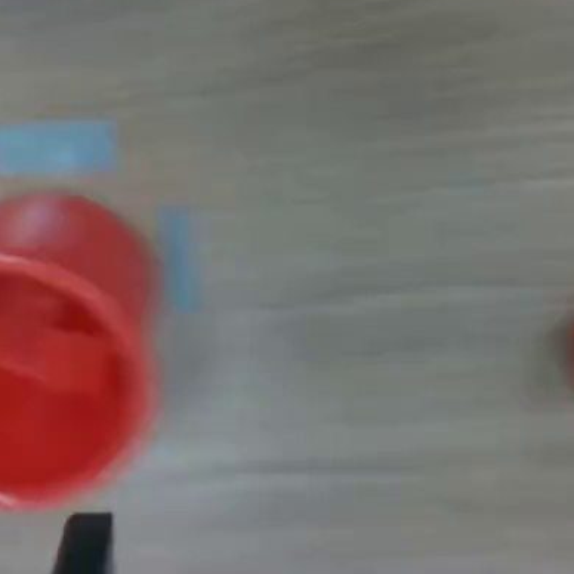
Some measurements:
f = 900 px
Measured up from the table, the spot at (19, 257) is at 2.8 inches.
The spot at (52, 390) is 0.9 inches above the table.
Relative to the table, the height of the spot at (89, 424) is 1.8 inches.
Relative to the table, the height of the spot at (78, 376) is 1.0 inches.
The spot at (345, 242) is 0.0 inches above the table.
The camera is 11.8 inches above the table.
